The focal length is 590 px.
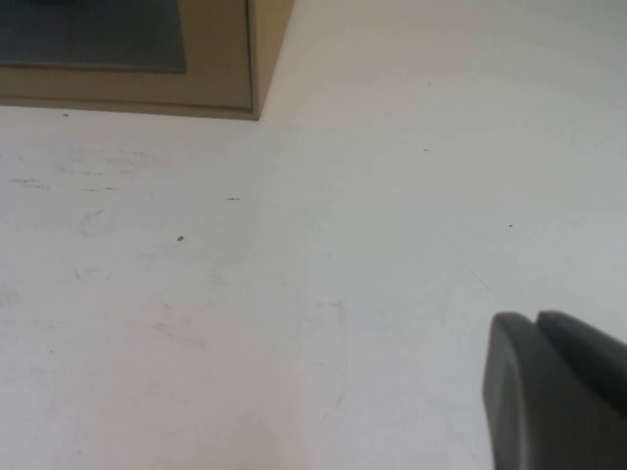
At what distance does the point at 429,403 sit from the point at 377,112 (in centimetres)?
26.6

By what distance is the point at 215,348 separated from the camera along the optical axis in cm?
28.5

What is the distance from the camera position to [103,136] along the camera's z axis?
0.435 meters

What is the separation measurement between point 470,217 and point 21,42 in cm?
34.2

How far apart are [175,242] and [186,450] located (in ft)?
0.441

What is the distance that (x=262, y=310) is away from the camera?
11.95 inches

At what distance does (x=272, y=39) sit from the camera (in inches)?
19.39

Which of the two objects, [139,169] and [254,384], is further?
[139,169]

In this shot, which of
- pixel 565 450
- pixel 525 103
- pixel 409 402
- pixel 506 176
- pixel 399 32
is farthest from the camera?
pixel 399 32

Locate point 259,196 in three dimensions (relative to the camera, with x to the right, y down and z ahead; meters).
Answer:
(-0.030, -0.029, 0.380)

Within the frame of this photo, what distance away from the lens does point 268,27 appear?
462mm

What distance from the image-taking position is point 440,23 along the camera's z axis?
601mm

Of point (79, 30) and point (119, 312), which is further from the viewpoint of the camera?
point (79, 30)

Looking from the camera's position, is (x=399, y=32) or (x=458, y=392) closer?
(x=458, y=392)

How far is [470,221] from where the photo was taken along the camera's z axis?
1.179ft

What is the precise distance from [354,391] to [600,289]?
14.9cm

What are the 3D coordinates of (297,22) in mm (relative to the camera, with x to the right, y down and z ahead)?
(-8, -224, 605)

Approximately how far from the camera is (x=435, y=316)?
0.987 feet

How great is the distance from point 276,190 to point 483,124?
0.572 feet

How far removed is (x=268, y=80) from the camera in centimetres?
48.3

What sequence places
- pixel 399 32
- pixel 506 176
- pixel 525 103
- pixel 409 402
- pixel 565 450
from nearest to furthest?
pixel 565 450 → pixel 409 402 → pixel 506 176 → pixel 525 103 → pixel 399 32

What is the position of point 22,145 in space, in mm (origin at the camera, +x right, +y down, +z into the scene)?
(-202, -69, 425)

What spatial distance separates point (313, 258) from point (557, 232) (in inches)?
5.76
